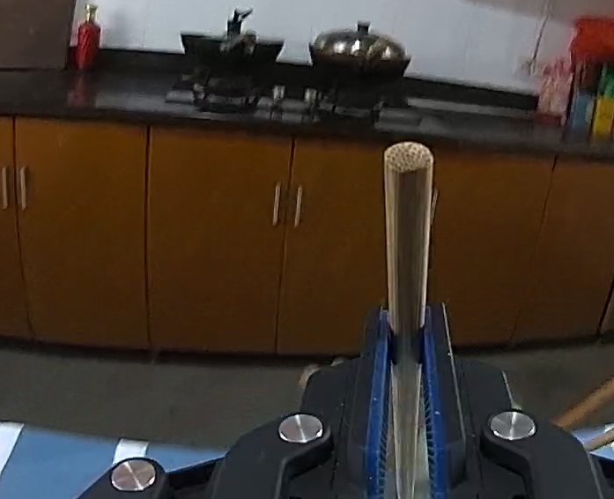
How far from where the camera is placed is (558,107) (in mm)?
1894

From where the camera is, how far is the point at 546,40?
1886mm

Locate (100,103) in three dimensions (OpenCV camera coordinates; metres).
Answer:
(-0.546, -0.357, 1.308)

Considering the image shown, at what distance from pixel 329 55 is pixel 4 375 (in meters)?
1.346

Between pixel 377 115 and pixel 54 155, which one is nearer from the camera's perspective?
pixel 54 155

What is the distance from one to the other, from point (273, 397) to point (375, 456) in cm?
149.8

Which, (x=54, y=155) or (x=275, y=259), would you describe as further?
(x=275, y=259)

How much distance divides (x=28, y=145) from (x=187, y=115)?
437 mm

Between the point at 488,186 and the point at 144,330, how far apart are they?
1.078m

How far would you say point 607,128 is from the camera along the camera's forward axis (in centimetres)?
179.9

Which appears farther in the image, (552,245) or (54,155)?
(552,245)

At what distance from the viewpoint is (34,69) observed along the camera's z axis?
5.315 ft

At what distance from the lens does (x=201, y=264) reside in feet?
4.798

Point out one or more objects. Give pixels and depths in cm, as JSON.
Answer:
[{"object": "black counter", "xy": [99, 93], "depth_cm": 140.2}, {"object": "wooden chopstick", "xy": [406, 247], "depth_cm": 9.7}]

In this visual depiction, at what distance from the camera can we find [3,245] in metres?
1.356

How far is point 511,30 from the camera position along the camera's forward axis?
6.092ft

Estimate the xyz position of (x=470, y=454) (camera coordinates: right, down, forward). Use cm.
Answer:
(2.4, 3.3, 7.8)

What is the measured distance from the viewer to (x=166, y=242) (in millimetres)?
1423
